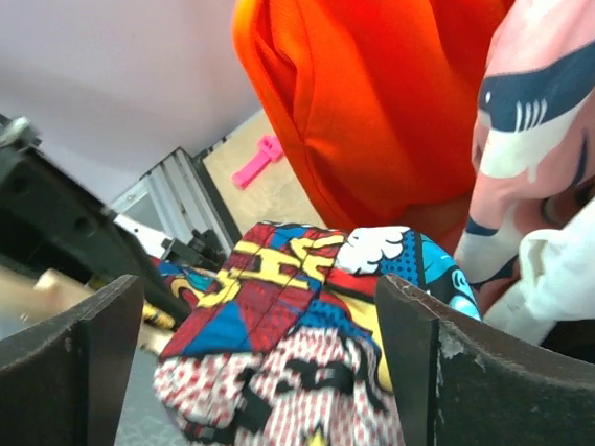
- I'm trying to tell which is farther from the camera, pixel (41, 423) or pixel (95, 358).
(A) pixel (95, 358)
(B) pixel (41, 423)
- (A)
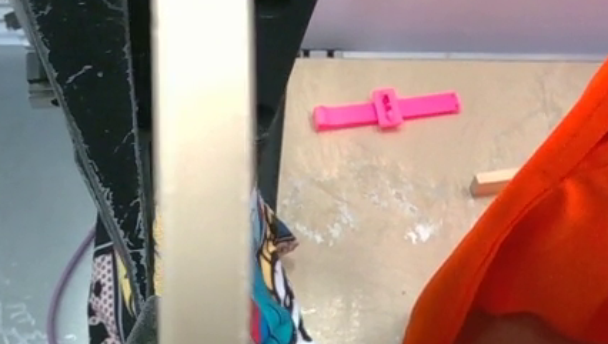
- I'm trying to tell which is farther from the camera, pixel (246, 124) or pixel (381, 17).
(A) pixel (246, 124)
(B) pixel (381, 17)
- (B)
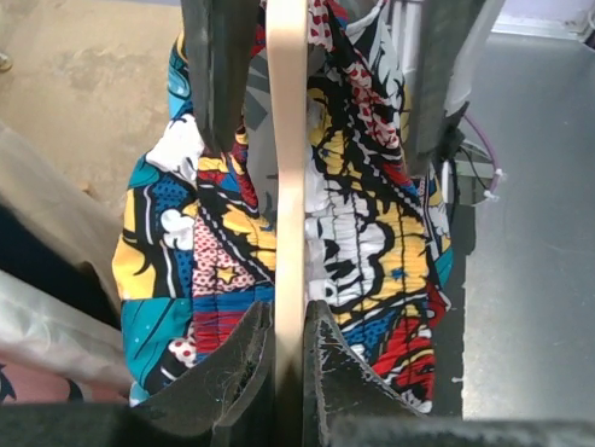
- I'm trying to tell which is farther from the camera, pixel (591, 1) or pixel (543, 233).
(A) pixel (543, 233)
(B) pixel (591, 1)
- (B)
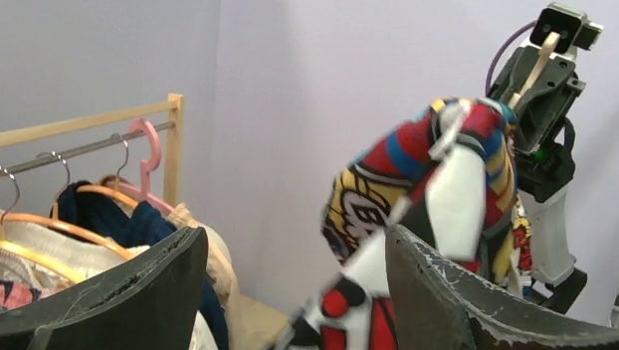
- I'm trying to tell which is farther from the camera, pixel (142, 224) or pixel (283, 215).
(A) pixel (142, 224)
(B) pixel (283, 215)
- (B)
